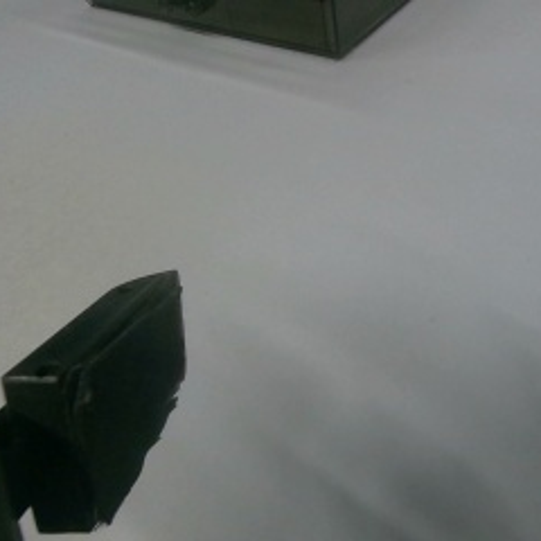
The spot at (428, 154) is 0 cm above the table.
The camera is 14 cm above the table.
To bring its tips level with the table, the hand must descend 5 cm.
